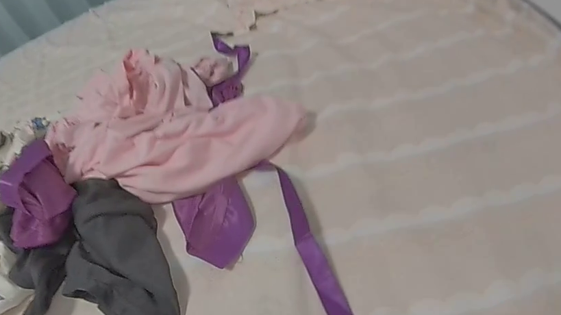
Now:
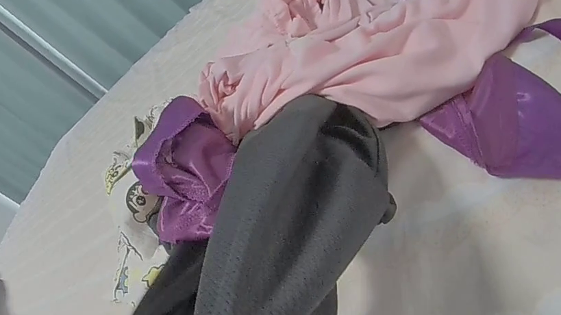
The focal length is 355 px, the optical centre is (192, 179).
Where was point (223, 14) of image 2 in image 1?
[109, 36]
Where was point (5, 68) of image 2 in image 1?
out of view
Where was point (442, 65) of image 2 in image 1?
[186, 177]
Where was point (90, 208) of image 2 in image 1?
out of view
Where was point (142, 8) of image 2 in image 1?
out of view
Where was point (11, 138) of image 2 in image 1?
out of view
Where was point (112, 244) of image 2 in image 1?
out of view
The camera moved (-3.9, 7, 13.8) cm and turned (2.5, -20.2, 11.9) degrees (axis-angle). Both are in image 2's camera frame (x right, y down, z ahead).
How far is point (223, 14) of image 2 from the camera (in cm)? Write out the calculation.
Same point in image 1: (109, 36)
Lens distortion: too large to triangulate
Depth by eye: about 77.1 cm
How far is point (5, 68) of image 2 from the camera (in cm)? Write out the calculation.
Same point in image 1: out of view, so can't triangulate
Depth by eye: about 186.8 cm
